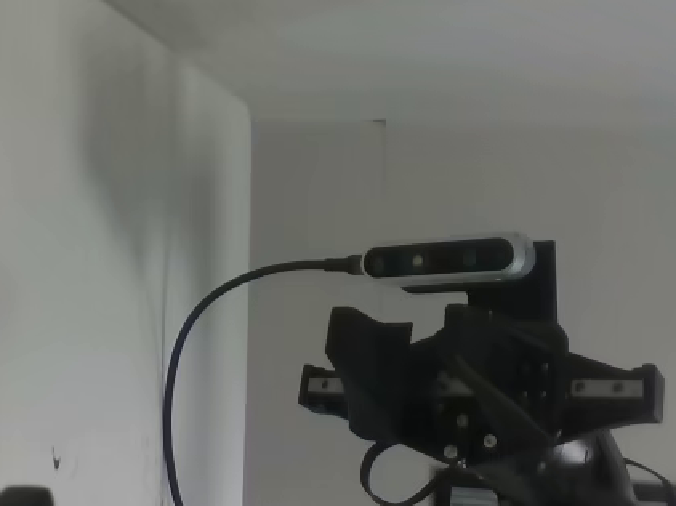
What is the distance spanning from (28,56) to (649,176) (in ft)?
1.914

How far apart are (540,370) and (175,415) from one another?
0.998 feet

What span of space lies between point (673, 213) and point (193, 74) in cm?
42.6

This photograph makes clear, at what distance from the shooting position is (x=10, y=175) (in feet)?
1.180

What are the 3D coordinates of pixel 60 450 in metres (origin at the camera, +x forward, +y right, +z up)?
(0.418, -0.121, -0.086)

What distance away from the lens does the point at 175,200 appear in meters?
0.593

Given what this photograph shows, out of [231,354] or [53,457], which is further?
[231,354]

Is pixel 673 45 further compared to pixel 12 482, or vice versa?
pixel 673 45

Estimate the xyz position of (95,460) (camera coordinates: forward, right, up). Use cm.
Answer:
(46.5, -11.8, -10.1)

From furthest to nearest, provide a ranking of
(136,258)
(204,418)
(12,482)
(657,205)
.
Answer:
(657,205)
(204,418)
(136,258)
(12,482)

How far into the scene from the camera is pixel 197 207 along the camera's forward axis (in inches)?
25.51

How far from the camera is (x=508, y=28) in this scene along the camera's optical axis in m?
0.536

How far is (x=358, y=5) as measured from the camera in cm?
49.8

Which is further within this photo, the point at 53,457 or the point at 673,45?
the point at 673,45

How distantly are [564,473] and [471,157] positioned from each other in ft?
1.593

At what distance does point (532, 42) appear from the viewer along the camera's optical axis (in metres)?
0.560

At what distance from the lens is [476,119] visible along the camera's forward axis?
0.782m

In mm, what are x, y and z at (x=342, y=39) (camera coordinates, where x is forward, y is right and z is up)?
(559, 2, 122)

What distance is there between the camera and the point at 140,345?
53.2cm

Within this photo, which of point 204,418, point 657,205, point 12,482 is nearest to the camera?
point 12,482

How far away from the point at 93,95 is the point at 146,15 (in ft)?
0.272

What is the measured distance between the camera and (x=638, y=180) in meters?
0.821

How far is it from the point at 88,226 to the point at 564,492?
0.237 metres
